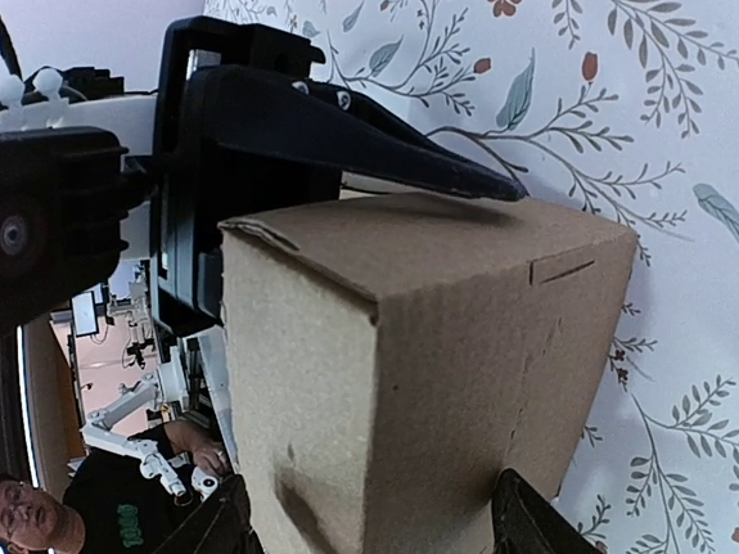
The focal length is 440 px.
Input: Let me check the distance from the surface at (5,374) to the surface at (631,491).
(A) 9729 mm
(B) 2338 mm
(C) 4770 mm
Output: (C)
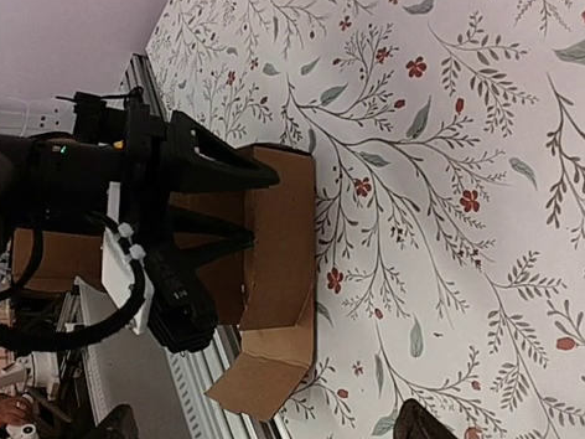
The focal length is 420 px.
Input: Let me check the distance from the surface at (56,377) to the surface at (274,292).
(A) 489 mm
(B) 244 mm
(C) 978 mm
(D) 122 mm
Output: (C)
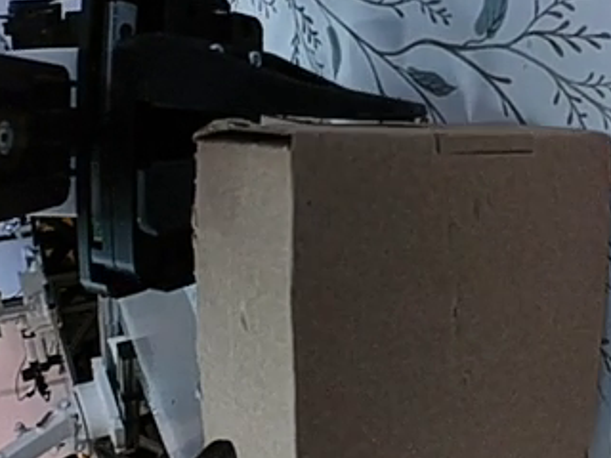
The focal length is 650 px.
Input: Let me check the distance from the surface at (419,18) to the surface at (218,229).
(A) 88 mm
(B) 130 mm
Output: (B)
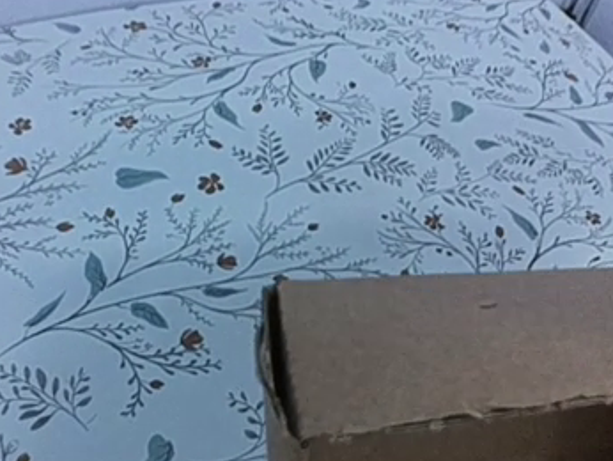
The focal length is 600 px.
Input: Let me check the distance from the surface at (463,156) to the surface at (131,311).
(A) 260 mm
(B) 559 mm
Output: (A)
